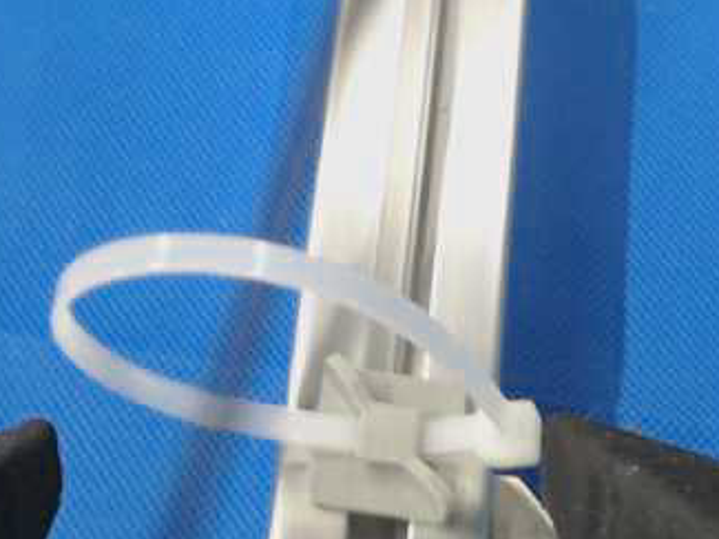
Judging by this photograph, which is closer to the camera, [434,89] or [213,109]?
[434,89]

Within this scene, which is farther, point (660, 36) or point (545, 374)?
point (660, 36)

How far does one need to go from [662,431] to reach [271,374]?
0.062m

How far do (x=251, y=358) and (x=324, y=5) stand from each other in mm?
70

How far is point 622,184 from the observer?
246 millimetres

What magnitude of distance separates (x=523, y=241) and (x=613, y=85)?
0.117 ft

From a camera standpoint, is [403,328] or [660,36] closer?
[403,328]

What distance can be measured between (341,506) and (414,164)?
5.6cm

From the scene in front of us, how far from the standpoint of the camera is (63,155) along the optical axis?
0.806 feet

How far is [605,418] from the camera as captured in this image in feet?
0.742

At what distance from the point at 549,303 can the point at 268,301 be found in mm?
46

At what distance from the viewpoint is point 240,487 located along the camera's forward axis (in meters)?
0.220

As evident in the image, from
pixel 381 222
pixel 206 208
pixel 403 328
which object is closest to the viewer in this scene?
pixel 403 328

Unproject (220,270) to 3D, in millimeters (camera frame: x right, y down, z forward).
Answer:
(-15, 0, 155)

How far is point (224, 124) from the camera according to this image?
0.818 ft

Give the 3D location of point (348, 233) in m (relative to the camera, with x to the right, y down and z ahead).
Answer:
(-0.002, -0.005, 0.211)

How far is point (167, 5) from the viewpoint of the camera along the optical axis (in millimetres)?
260

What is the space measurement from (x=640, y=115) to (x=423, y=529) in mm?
96

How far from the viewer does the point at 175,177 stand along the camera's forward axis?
0.244 metres

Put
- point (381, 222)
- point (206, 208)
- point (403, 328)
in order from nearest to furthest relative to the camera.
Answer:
point (403, 328)
point (381, 222)
point (206, 208)

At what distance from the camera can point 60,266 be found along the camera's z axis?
23.6 cm

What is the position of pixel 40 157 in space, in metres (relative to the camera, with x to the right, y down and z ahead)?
(-0.054, -0.019, 0.245)

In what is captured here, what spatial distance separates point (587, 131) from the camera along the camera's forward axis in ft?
0.824
